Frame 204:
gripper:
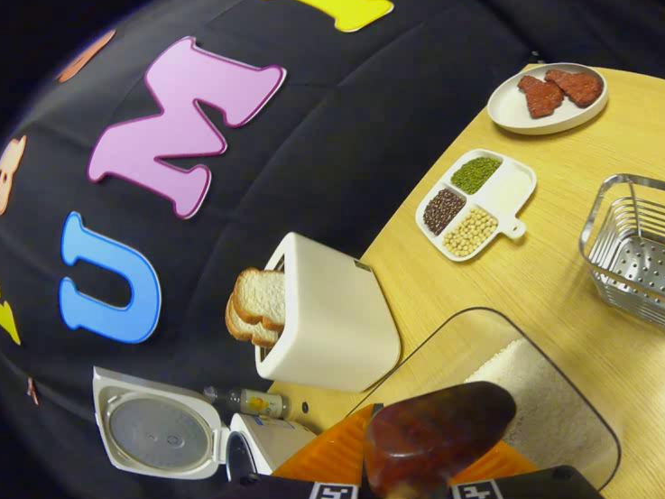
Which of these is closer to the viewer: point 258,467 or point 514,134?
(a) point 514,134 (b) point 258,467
(b)

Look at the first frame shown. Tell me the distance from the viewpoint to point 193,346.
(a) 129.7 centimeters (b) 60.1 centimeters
(b)

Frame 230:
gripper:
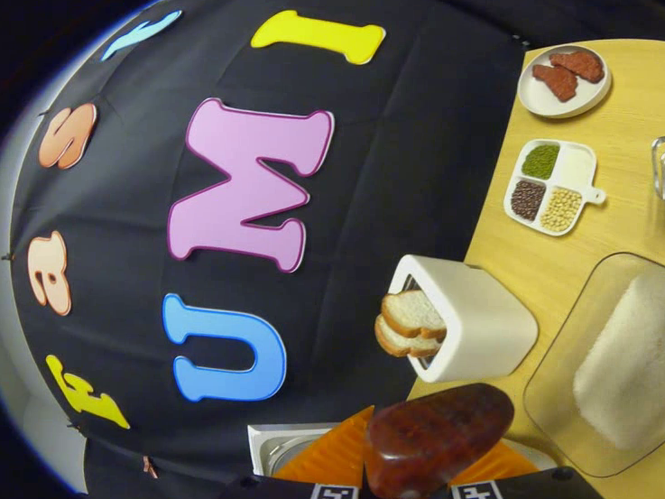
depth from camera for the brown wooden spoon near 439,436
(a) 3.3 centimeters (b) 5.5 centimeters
(b)

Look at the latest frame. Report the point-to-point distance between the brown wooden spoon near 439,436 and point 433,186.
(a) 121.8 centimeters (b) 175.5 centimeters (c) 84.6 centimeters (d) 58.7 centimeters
(d)

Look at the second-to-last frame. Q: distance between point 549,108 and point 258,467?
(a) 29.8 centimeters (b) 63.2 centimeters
(b)

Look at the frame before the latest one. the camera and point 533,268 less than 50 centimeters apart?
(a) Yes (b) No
(a)

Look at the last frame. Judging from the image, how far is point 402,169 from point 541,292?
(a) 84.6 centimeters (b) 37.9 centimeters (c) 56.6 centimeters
(b)

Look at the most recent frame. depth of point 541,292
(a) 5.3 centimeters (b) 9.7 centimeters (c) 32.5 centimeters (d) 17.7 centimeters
(c)

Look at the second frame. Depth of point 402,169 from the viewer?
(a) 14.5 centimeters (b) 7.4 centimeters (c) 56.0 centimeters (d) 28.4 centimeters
(c)

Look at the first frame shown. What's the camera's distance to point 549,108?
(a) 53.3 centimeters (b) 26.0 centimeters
(b)

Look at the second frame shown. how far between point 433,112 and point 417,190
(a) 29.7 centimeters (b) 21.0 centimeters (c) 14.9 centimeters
(b)

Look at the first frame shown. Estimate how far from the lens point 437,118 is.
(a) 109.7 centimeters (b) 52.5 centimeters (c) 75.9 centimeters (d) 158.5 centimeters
(b)

